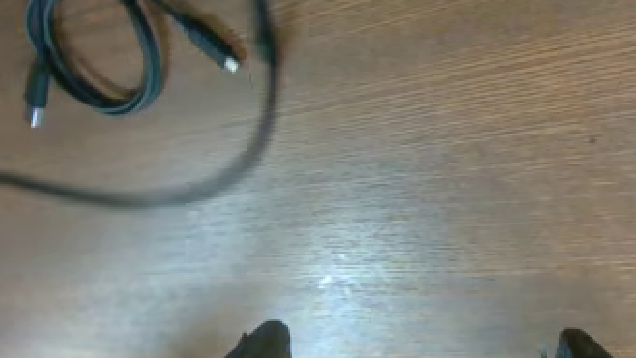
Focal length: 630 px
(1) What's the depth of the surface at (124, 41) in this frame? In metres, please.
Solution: 0.37 metres
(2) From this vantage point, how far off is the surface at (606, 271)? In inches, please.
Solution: 11 inches
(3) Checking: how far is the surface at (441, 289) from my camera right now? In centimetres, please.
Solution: 34 centimetres
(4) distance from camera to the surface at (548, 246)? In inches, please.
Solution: 12 inches
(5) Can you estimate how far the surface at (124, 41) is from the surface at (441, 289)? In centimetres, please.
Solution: 22 centimetres
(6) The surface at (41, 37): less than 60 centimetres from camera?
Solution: yes
